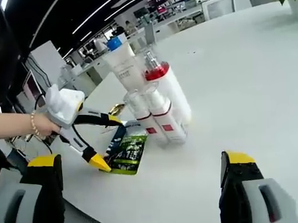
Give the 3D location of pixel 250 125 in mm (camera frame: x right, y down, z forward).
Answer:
(167, 29, 183)

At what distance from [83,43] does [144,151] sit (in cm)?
590.4

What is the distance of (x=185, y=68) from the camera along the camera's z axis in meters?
0.449

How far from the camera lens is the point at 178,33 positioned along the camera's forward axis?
3.013ft

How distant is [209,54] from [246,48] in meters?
0.141

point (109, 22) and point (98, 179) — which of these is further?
point (109, 22)

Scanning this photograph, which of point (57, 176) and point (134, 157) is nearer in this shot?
point (57, 176)

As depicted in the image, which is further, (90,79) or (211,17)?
(90,79)

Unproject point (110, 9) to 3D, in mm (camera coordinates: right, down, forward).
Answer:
(-1504, -3972, 4214)

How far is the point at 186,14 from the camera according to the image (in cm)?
195.4

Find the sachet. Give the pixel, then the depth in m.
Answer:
(127, 152), 0.292 m

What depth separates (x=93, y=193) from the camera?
24.3cm

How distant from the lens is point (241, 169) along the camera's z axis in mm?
70

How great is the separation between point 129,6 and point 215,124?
18.945 feet

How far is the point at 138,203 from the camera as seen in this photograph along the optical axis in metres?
0.189

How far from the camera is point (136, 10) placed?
14.031ft

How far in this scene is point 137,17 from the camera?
14.641ft

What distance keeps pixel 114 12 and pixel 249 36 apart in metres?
5.639
